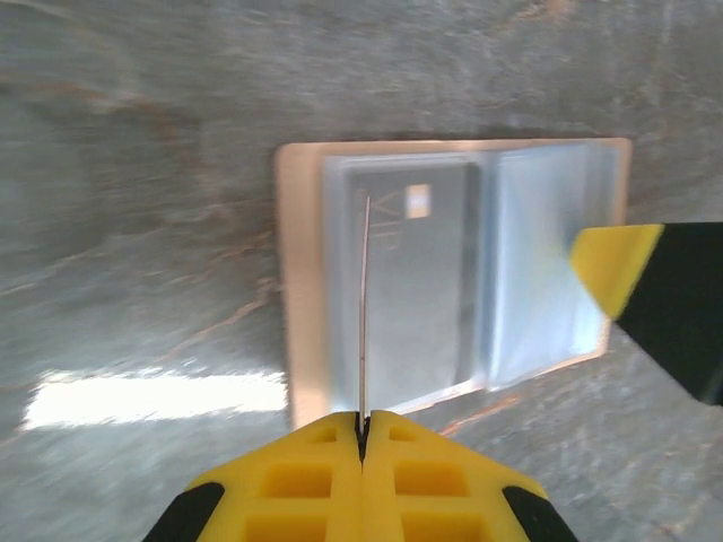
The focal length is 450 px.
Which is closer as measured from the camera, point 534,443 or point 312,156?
point 312,156

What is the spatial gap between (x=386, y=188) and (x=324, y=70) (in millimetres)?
41

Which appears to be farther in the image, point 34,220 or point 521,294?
point 521,294

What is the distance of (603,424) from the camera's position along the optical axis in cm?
24.5

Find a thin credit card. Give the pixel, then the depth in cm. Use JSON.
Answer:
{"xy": [363, 317], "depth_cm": 15.5}

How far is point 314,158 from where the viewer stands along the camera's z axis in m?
0.138

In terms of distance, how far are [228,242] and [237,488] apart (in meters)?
0.086

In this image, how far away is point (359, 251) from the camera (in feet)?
0.487

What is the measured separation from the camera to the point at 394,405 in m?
0.171

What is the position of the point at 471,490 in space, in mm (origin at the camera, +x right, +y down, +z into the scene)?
(16, 31, 62)

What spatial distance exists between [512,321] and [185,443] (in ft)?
0.429

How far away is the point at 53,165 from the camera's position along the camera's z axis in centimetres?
11.2

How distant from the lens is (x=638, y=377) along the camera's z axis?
9.77 inches

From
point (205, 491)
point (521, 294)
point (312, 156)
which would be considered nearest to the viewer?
point (205, 491)

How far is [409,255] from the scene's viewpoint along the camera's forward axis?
0.155m

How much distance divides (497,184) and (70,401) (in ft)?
0.510

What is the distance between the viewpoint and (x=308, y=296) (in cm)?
15.0

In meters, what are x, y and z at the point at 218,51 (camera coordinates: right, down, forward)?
(-0.038, -0.061, 0.122)
